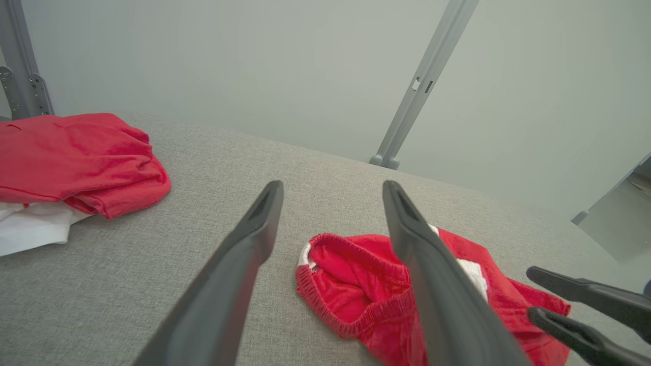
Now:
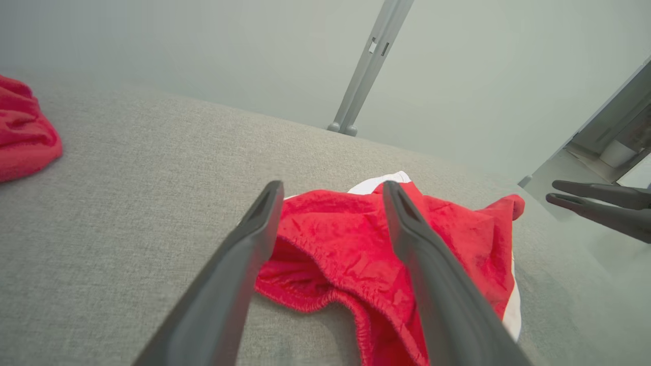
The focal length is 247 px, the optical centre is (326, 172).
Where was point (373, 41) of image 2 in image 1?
[417, 80]
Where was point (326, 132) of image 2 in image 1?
[375, 167]
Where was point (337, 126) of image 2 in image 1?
[380, 158]
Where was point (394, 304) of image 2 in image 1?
hidden
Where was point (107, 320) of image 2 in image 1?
hidden
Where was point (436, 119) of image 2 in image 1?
[481, 151]
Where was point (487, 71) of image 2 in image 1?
[535, 105]
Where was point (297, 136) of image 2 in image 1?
[350, 173]
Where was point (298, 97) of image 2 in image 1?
[344, 131]
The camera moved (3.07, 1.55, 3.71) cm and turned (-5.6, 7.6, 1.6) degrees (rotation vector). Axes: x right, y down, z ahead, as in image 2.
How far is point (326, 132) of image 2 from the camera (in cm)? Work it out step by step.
In image 1: (375, 167)
Lens distortion: small
Corrected for the turn = (375, 167) rotated by (5.6, -7.6, -1.6) degrees = (341, 142)
Shift in x = 341 - 326 = 15 px
Pixels from centre = 341 - 326 = 15 px
Depth = (focal length × move right - pixels from centre × move ahead) / shift = (247 × 3.07 - 15 × 3.71) / 15 = (758.29 - 55.65) / 15 = 702.64 / 15 = 46.8 cm
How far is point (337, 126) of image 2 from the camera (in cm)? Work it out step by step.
In image 1: (380, 158)
Lens distortion: small
Corrected for the turn = (380, 158) rotated by (5.6, -7.6, -1.6) degrees = (346, 133)
Shift in x = 346 - 337 = 9 px, too small to triangulate
Depth ≈ 79.7 cm
